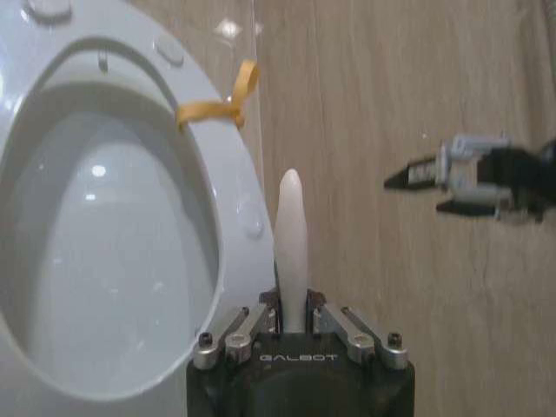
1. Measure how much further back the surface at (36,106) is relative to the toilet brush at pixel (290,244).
0.114 m
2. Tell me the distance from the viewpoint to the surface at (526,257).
0.417 m
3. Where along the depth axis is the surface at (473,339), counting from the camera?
0.465 m
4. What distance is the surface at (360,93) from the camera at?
0.653 m
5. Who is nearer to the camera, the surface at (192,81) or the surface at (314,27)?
the surface at (192,81)
